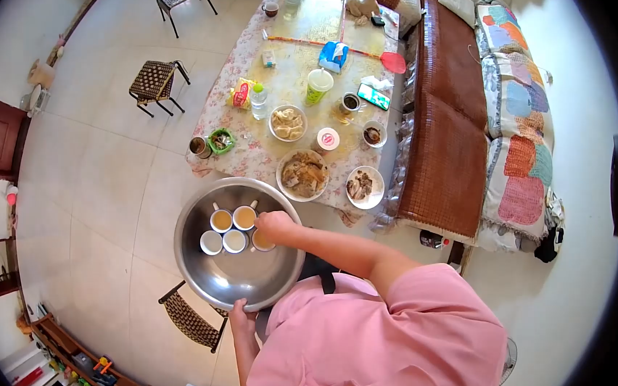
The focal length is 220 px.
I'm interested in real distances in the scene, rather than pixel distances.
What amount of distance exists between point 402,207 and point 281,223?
0.857m

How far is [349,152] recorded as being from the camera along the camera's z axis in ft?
3.067

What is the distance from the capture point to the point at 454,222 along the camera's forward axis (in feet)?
3.717

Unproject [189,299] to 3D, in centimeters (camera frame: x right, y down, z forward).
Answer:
(-138.0, 129.3, 214.7)

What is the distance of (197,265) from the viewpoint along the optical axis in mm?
567

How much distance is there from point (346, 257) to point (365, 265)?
0.039 m

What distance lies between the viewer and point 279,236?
49.9 centimetres

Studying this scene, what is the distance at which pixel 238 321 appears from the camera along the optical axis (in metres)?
0.472

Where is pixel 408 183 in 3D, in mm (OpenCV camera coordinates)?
(555, -51, 1155)

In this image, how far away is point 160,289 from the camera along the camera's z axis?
3.761 ft

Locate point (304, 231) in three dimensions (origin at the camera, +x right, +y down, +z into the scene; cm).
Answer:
(-0.9, 8.2, 47.1)

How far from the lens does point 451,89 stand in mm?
1183

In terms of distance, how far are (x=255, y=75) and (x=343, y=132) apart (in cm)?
46.6

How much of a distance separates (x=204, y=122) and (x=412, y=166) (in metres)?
1.078

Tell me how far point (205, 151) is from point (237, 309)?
571 millimetres

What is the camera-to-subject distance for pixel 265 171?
868mm

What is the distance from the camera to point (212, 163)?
2.745 feet

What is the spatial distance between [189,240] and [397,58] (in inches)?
50.02
